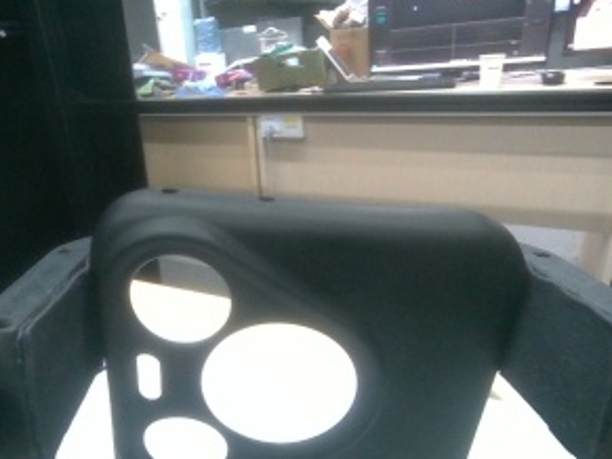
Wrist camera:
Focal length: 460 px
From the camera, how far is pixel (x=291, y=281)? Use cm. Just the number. 7.7
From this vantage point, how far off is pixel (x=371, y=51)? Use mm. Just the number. 1836
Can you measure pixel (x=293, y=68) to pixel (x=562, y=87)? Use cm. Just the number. 93.0
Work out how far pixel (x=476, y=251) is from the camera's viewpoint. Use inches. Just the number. 3.1
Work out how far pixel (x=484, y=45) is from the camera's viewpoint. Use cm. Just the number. 171.8
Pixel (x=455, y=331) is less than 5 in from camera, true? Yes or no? Yes.
